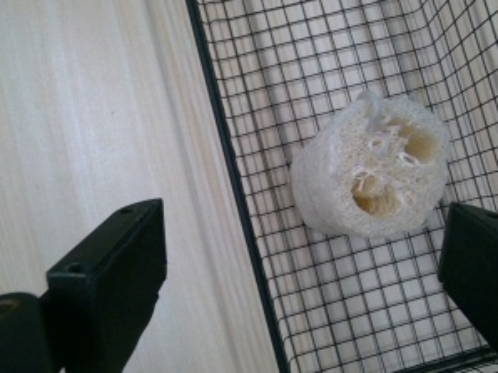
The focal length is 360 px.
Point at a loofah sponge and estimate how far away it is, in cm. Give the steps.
Pixel: (370, 168)
Edge pixels: (363, 236), (375, 95)
Apparent size = √((375 - 363)² + (236 - 95)²) = 142 px
Real size ≈ 5.9 cm
Distance = focal length × real size / apparent size = 360 × 5.9 / 142 = 15.0 cm
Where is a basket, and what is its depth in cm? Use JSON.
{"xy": [371, 333], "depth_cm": 22.9}
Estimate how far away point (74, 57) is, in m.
0.236
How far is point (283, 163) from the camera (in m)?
0.235
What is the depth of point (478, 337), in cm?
23.2
